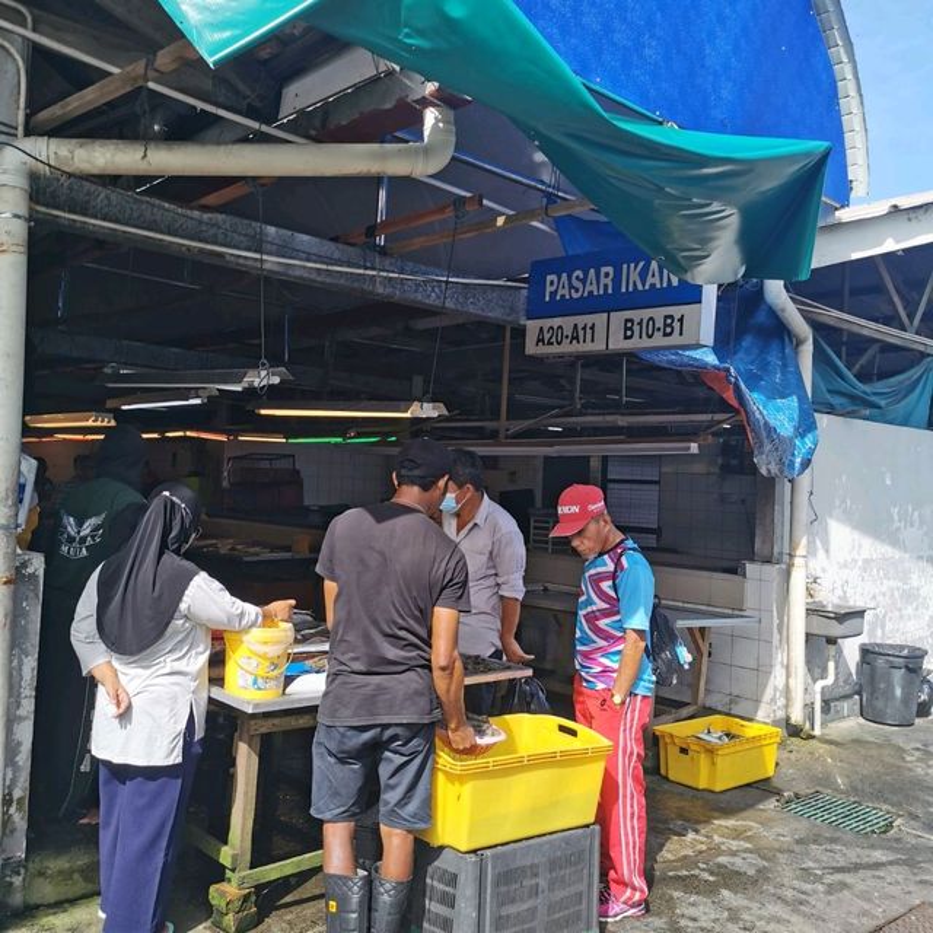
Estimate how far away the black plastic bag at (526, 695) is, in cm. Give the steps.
Edge pixels: (502, 704), (550, 704)
Actual size ≈ 27.3 cm
Size in the image = 550 - 502 = 48 px
Focal length ≈ 920 px
Depth = focal length × actual size / size in the image = 920 × 27.3 / 48 = 523.2 cm
